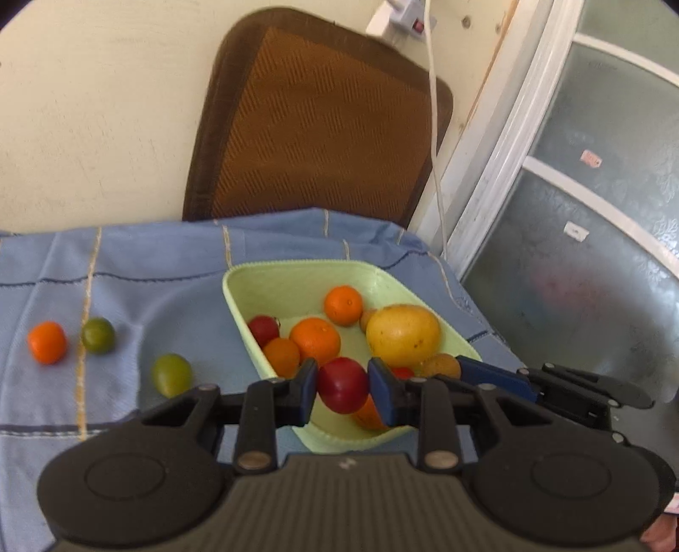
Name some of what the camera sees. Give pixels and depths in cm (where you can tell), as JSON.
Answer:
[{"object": "brown woven mat", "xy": [322, 123], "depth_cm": 35.5}, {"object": "red fruit", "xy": [343, 384], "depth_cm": 13.8}, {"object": "brown fruit", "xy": [441, 366]}, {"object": "large yellow fruit", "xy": [403, 335], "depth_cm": 23.7}, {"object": "light green tray", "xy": [271, 276], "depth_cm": 26.4}, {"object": "orange fruit", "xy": [46, 342]}]

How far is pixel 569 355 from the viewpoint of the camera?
40.6 centimetres

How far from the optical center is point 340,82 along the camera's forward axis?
32.0 cm

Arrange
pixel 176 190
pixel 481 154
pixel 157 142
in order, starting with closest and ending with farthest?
pixel 157 142 < pixel 176 190 < pixel 481 154

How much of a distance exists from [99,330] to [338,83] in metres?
0.355

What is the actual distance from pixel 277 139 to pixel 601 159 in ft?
1.528

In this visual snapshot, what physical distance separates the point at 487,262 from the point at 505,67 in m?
0.373

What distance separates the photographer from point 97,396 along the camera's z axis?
0.489ft

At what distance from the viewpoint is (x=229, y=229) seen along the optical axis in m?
0.338

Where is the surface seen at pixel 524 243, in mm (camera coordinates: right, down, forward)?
(292, -79, 461)

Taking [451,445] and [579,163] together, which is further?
[579,163]

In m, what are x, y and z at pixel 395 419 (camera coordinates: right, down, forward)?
(0.017, 0.045, 0.104)

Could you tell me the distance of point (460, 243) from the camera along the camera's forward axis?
1.771 feet

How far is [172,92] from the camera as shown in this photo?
9.91 inches

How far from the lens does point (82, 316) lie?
19.3 centimetres

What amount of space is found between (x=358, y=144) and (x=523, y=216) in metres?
0.293

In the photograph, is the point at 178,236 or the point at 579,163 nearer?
the point at 178,236

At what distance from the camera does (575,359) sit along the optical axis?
1.306 ft
